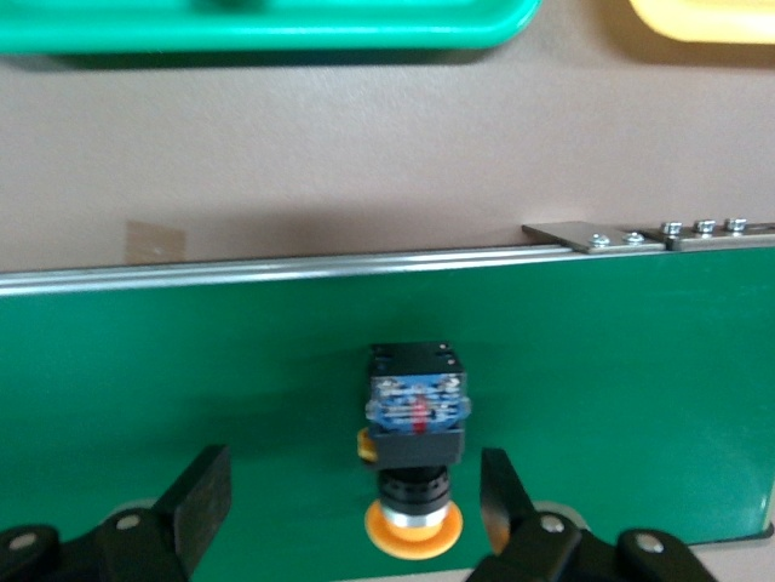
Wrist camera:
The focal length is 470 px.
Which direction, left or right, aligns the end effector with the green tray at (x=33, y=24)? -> left
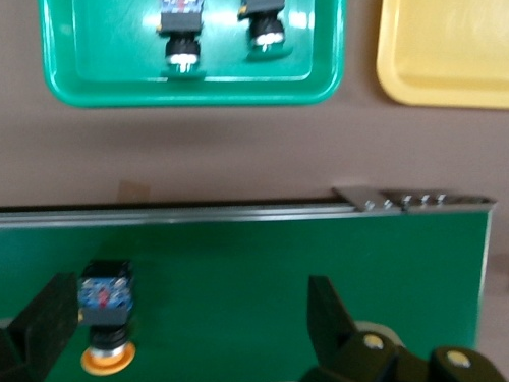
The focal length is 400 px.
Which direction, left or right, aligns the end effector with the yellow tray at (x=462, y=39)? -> right
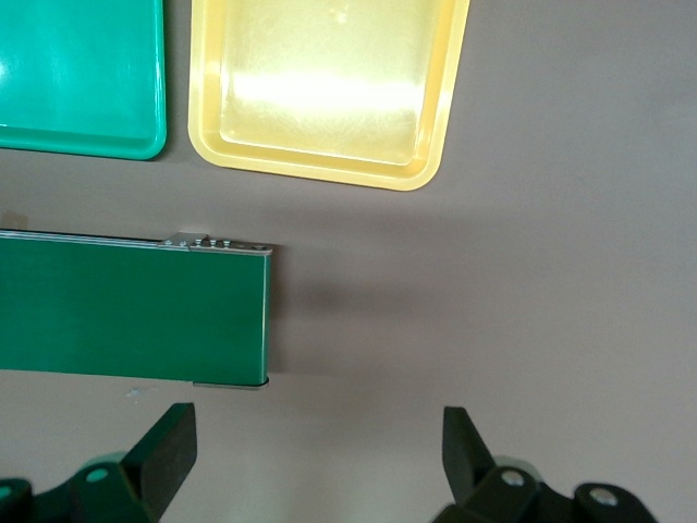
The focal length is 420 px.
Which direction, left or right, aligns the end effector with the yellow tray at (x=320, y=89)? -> left
